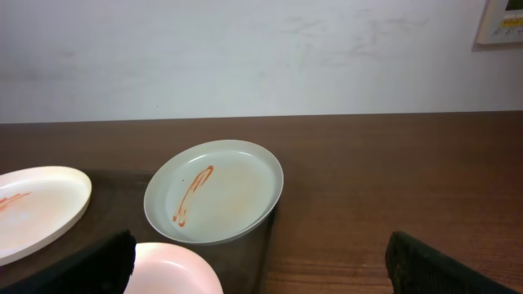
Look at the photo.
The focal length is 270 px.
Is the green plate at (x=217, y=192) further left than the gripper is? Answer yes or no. yes
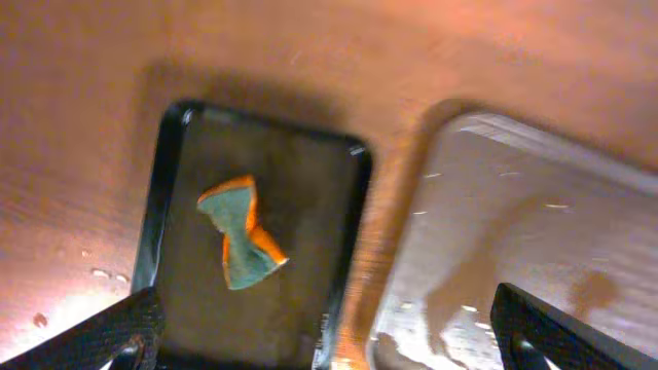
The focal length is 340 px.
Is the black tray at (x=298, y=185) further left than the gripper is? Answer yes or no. yes
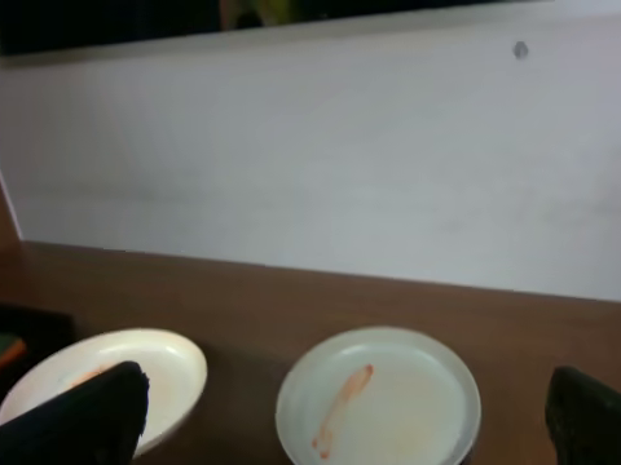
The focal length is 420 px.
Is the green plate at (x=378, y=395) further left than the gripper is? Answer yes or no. no
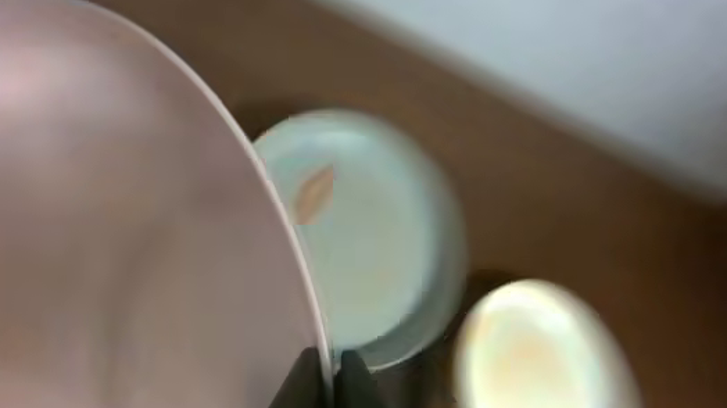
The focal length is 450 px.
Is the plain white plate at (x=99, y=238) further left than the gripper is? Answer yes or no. yes
